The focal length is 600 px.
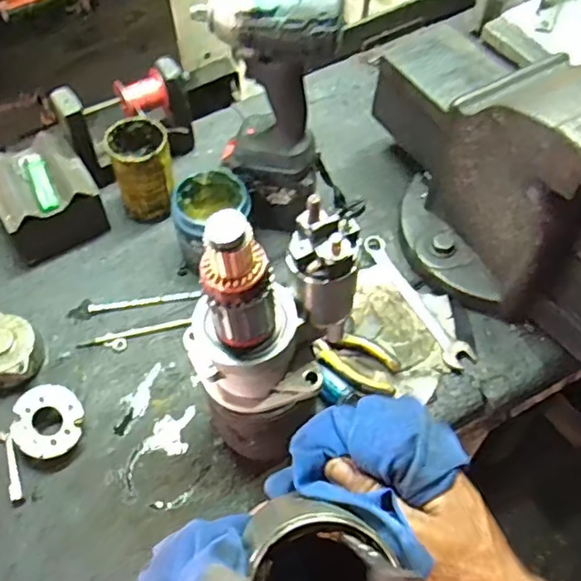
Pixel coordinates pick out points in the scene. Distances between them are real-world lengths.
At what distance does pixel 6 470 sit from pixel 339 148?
629 millimetres

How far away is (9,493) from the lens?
61.0cm

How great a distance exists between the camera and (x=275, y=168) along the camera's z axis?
2.380 ft

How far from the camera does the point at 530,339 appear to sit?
713 mm

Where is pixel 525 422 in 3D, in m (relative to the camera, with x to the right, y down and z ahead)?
(0.564, 0.324, 1.470)

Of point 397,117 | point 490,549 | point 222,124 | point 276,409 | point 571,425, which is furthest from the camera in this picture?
point 571,425

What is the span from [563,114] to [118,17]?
2.543 meters

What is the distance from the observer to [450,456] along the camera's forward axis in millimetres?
350

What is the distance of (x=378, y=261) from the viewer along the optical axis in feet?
2.565

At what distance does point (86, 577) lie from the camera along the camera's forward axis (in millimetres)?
574

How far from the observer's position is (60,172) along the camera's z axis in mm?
746

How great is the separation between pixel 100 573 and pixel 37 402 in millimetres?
196

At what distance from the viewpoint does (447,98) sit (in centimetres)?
72.2

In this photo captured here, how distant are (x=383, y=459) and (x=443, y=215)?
1.600ft

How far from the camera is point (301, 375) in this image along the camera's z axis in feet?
1.766

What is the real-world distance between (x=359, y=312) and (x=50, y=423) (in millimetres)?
381

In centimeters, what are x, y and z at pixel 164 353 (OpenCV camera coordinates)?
(-15.2, 7.7, 70.5)

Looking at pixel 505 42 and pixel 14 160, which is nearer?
pixel 14 160

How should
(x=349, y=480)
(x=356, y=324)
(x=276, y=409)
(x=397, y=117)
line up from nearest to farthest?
1. (x=349, y=480)
2. (x=276, y=409)
3. (x=356, y=324)
4. (x=397, y=117)

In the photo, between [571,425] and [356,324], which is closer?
[356,324]

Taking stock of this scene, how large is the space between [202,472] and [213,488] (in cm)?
2.0

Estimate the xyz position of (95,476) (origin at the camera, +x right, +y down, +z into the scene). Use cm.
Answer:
(-21.8, 20.7, 63.5)

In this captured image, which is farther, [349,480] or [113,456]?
[113,456]
